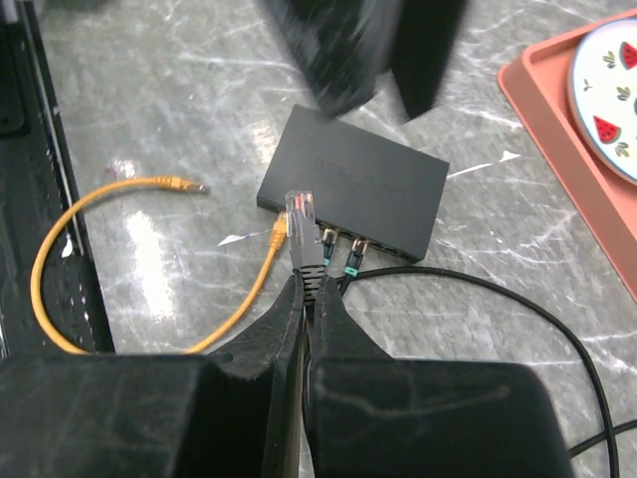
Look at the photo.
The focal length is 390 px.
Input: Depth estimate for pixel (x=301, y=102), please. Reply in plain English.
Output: 39.6 centimeters, roughly.
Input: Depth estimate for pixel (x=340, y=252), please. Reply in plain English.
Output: 36.4 centimeters, roughly.
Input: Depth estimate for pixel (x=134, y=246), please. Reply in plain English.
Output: 33.9 centimeters, roughly.
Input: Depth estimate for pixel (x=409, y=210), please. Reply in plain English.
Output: 35.7 centimeters, roughly.
